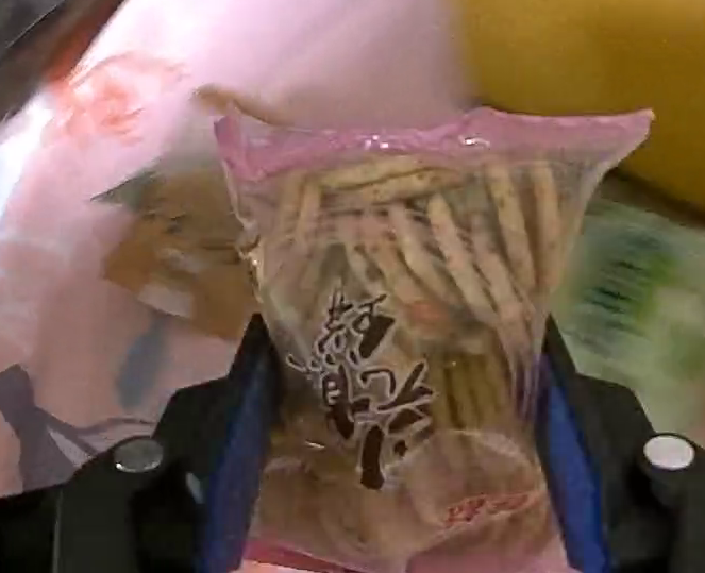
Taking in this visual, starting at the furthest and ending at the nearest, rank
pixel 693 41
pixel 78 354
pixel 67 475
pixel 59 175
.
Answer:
1. pixel 59 175
2. pixel 78 354
3. pixel 67 475
4. pixel 693 41

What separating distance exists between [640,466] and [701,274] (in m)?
0.15

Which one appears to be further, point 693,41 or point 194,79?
point 194,79

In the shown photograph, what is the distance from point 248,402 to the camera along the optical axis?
98 millimetres

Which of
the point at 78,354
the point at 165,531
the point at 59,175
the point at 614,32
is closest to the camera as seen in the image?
the point at 165,531

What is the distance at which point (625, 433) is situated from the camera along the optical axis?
83 millimetres

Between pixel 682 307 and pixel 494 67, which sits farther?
pixel 494 67

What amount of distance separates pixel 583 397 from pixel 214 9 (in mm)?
359

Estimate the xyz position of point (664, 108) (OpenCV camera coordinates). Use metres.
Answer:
(0.107, -0.058, 0.200)

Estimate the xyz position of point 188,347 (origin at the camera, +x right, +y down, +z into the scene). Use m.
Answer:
(-0.067, 0.026, 0.263)

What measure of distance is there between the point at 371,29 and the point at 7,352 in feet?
0.82

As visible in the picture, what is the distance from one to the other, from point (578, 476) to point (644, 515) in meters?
0.01

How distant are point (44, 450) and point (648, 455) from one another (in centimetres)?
25.0

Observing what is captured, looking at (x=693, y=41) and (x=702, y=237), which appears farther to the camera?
(x=702, y=237)

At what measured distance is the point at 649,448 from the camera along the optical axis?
0.08m

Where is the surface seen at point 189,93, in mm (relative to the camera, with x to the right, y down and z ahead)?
(-91, -103, 340)

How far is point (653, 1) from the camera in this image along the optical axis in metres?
0.17

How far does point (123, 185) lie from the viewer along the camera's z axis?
1.036 feet

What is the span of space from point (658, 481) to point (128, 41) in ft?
1.25

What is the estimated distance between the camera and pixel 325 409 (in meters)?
0.12

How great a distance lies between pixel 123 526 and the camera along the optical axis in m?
0.07

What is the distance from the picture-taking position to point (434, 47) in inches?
12.19

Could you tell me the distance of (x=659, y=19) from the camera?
17.0 centimetres
